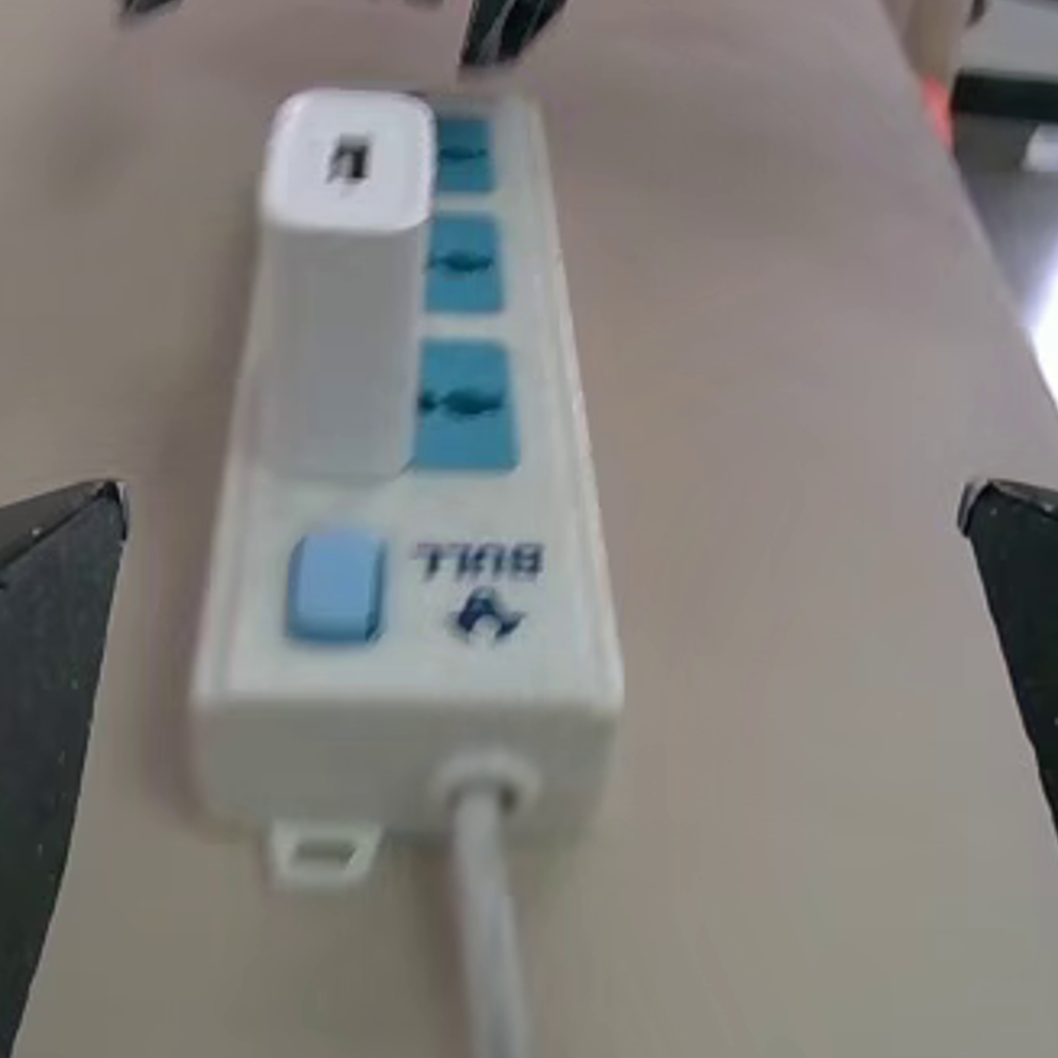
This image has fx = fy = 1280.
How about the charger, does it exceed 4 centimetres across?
No
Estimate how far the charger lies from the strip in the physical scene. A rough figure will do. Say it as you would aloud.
Four centimetres
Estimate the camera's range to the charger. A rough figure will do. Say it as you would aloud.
Seventeen centimetres
